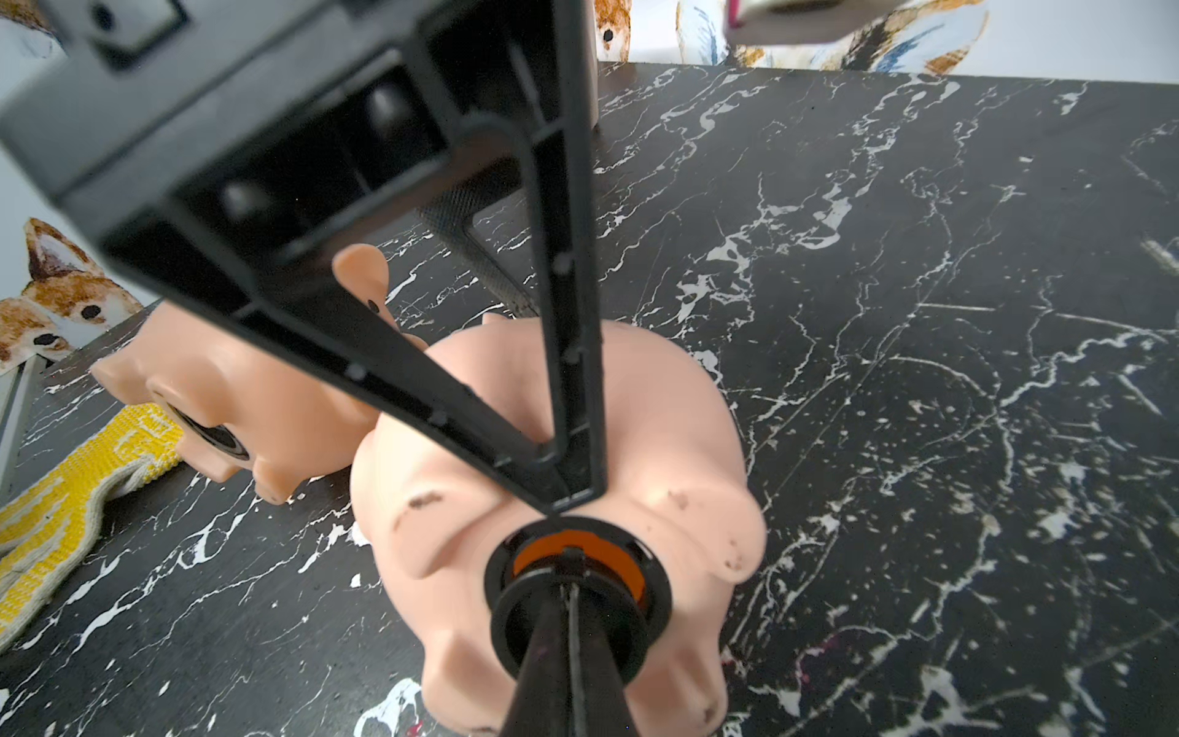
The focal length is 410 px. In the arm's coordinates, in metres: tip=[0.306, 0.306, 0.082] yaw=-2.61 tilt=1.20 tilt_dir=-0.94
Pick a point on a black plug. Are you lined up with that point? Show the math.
Black plug: at (501, 606)
Where the gripper would land if it went straight down: (574, 608)
Offset right in the picture: about -0.011 m
Offset up in the picture: about -0.003 m
Picture right, in the arm's axes = (cos(yaw), sin(yaw)) = (cos(-2.61), sin(-2.61)) = (-0.862, -0.507)
Picture up, in the arm's axes = (-sin(yaw), cos(yaw)) = (0.507, -0.862)
Move = offset right * picture right + offset up * picture up = -0.011 * (-0.862, -0.507) + (-0.003) * (0.507, -0.862) = (0.008, 0.008) m
Goal = tip + move = (0.306, 0.306) + (0.008, 0.008) = (0.314, 0.314) m
Length of the move = sqrt(0.008^2 + 0.008^2) = 0.011 m
Lined up (within 0.02 m)? 0.011 < 0.02, so yes
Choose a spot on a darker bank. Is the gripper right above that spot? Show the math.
Darker bank: at (210, 376)
Where the gripper would land if it went straight down: (574, 608)
Offset right in the picture: about -0.148 m
Offset up in the picture: about 0.082 m
Picture right, in the arm's axes = (cos(yaw), sin(yaw)) = (cos(-2.61), sin(-2.61)) = (-0.862, -0.507)
Picture up, in the arm's axes = (-sin(yaw), cos(yaw)) = (0.507, -0.862)
Move = offset right * picture right + offset up * picture up = -0.148 * (-0.862, -0.507) + 0.082 * (0.507, -0.862) = (0.169, 0.004) m
Goal = tip + move = (0.306, 0.306) + (0.169, 0.004) = (0.475, 0.310) m
Length of the move = sqrt(0.169^2 + 0.004^2) = 0.169 m
Lined up (within 0.02 m)? 0.169 >= 0.02, so no
